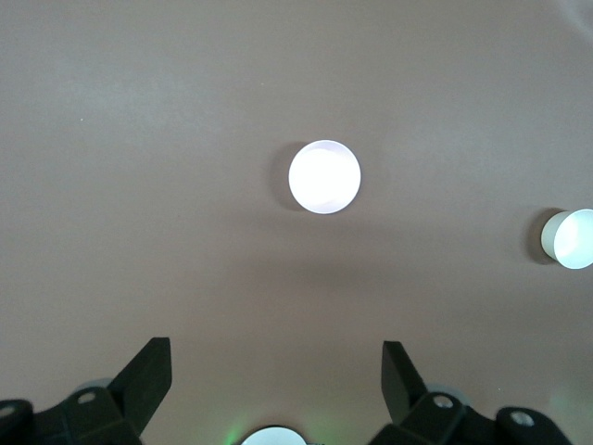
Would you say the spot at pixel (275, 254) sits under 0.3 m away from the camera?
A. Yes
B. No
B. No
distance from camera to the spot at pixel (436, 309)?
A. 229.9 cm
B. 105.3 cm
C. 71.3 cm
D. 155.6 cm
C. 71.3 cm
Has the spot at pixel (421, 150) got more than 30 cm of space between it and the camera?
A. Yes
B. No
A. Yes
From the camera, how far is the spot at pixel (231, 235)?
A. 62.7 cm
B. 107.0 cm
A. 62.7 cm
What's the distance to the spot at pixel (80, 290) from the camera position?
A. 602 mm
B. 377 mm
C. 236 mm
A. 602 mm
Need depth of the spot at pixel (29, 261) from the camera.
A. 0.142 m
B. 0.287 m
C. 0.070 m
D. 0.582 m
D. 0.582 m
